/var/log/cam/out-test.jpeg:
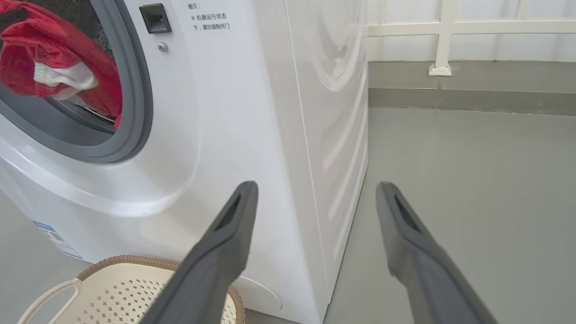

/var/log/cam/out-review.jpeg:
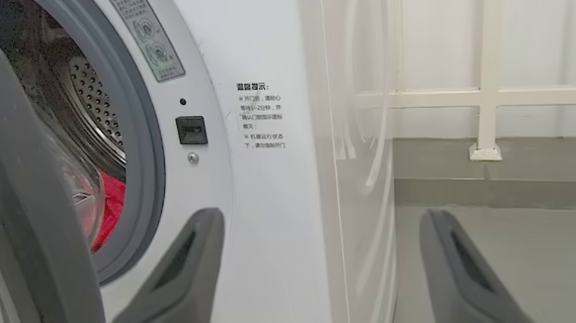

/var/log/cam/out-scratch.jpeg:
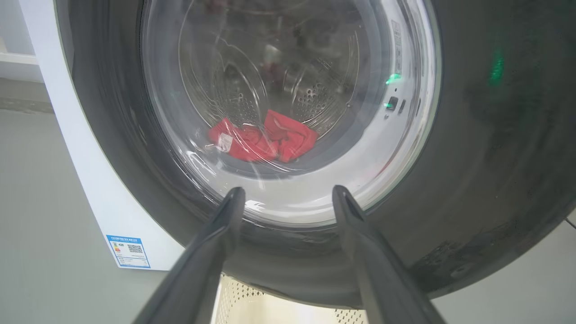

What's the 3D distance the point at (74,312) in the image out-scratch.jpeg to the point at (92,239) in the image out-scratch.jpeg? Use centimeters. 17.6
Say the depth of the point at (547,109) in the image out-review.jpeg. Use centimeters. 109.4
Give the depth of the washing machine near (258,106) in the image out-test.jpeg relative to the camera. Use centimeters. 21.8
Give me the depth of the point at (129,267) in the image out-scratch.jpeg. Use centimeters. 44.7
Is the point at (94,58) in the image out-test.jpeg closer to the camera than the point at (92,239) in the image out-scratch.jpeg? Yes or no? yes
